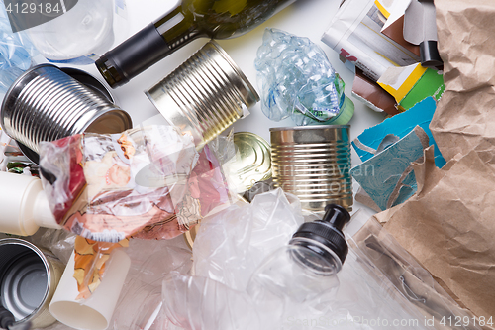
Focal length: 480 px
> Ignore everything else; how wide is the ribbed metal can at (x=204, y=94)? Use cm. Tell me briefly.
Around 8.3 cm, I'd say.
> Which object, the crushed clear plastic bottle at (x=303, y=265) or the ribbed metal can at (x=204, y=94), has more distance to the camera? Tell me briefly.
Farther: the ribbed metal can
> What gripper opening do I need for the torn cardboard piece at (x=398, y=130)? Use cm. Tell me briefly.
Something like 7.0 cm.
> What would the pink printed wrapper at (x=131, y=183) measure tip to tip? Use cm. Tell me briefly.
Around 15.0 cm, longest side.
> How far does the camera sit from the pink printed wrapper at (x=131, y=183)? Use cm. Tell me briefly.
Approximately 38.7 cm.
